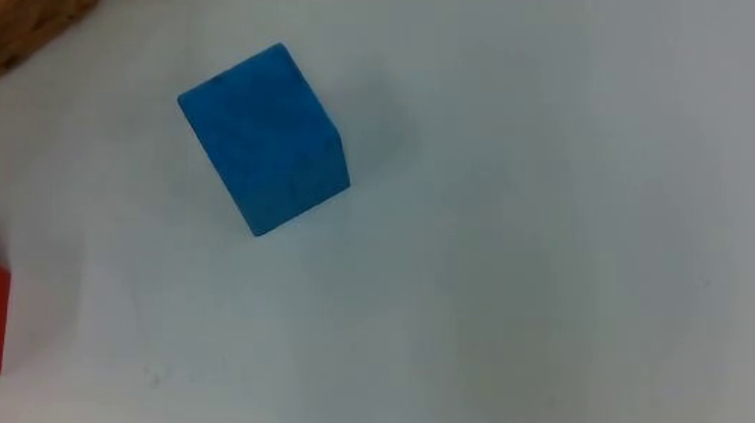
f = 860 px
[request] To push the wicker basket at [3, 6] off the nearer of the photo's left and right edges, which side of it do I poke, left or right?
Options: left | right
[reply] right
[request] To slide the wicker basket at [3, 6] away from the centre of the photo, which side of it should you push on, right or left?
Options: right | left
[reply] right
